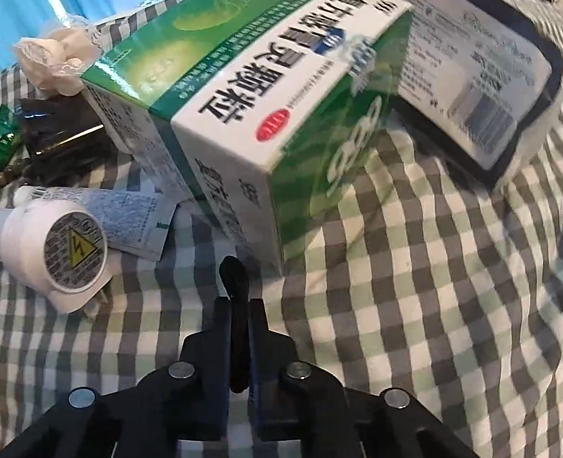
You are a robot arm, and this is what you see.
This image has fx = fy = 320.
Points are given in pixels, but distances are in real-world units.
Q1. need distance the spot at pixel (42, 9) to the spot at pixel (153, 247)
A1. ~196.4 centimetres

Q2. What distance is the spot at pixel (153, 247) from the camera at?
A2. ~13.9 centimetres

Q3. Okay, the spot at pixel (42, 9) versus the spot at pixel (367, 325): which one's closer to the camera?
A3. the spot at pixel (367, 325)

